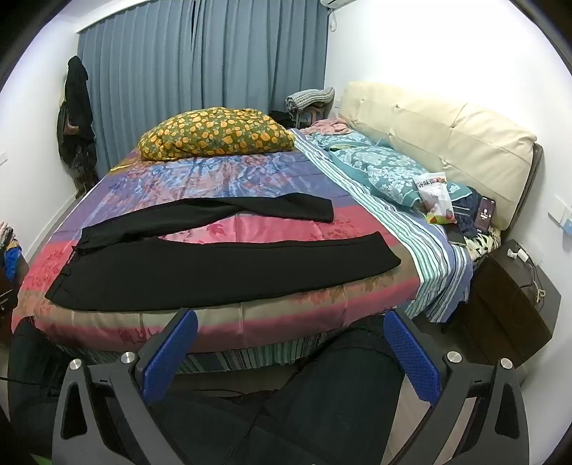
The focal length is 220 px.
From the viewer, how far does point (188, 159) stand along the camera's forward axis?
1.084 meters

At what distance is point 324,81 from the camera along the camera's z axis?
214.1 centimetres

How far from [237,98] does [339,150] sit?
162.7 centimetres

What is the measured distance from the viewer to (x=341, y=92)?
184.9 cm

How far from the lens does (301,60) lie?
1960 millimetres

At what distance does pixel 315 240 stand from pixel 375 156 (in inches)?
25.47

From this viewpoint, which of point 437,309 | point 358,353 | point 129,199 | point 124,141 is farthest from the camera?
point 124,141

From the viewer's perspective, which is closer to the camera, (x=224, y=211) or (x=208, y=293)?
(x=208, y=293)

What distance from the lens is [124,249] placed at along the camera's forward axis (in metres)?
0.451

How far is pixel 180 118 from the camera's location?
1036 millimetres

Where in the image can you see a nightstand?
(511, 300)

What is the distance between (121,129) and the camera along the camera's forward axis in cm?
179.2

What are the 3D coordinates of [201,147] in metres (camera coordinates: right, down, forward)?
(-0.484, -0.539, 1.074)

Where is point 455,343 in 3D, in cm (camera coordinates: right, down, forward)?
(77.7, 46.3, 72.6)

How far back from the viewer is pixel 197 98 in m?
1.921

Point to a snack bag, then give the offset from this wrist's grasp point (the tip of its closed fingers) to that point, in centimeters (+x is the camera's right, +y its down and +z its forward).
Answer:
[437,202], offset (52.6, -18.6, 51.3)

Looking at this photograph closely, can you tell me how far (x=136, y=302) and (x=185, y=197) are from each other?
1.572ft

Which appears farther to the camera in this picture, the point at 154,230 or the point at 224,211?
the point at 224,211

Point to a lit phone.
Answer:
(485, 215)

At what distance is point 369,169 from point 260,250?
607mm
